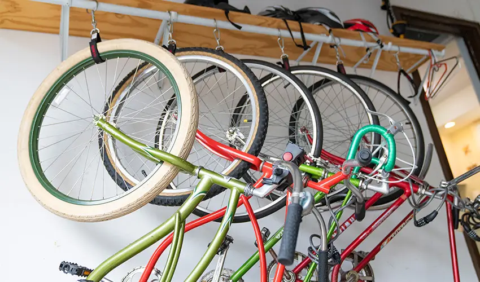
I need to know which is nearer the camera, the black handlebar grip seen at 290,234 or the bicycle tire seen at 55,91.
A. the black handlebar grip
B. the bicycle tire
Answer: A. the black handlebar grip
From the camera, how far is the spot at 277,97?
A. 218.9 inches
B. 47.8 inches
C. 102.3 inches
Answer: C. 102.3 inches
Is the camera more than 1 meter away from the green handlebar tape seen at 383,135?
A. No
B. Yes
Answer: B. Yes
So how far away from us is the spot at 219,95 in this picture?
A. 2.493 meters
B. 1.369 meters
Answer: A. 2.493 meters
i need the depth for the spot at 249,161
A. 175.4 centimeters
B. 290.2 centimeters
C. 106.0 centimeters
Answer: A. 175.4 centimeters
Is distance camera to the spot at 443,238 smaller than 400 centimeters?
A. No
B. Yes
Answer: B. Yes
